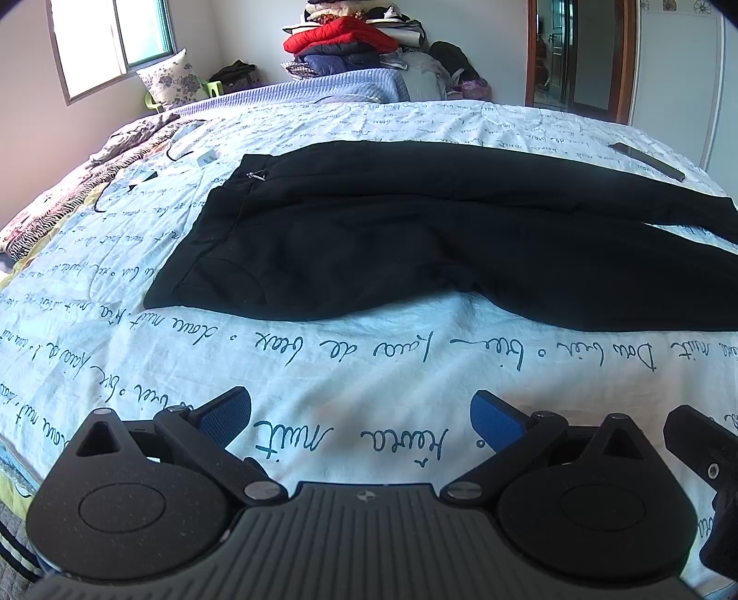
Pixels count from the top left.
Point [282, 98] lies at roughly 115.5cm from the camera.
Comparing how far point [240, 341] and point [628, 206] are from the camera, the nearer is point [240, 341].
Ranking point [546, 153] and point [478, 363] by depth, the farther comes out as point [546, 153].
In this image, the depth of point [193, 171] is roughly 54.4cm.
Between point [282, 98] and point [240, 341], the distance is 127.1cm.
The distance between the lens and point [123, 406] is 20.4cm.
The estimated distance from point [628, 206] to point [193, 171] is 68.6cm.
